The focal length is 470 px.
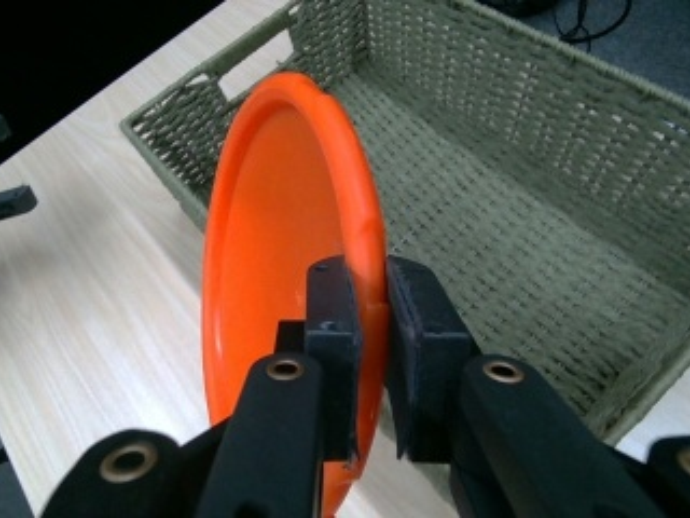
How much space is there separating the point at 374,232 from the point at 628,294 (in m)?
0.337

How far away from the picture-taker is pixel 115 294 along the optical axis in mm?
435

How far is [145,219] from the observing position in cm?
46.9

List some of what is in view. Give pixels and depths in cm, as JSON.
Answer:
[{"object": "basket", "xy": [555, 162], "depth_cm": 40.5}, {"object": "orange plate", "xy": [279, 247], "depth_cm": 21.1}]

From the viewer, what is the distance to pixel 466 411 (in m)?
0.067

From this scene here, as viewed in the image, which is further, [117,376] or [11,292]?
[11,292]

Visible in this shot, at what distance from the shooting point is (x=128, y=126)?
357 mm

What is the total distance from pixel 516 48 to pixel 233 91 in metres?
0.310

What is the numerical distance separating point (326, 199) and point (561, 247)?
0.281 meters

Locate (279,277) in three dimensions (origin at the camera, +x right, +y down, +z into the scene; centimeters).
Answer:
(-3.0, 0.8, 21.4)

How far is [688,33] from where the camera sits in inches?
58.38

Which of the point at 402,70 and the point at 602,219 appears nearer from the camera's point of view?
the point at 602,219

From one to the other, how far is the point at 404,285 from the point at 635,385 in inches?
9.95

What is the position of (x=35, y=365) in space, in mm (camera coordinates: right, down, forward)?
(-286, 99, 415)

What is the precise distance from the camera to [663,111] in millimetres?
304

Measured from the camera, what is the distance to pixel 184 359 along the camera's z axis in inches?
15.56

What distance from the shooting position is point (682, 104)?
0.293 meters

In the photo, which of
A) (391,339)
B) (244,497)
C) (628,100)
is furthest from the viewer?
(628,100)
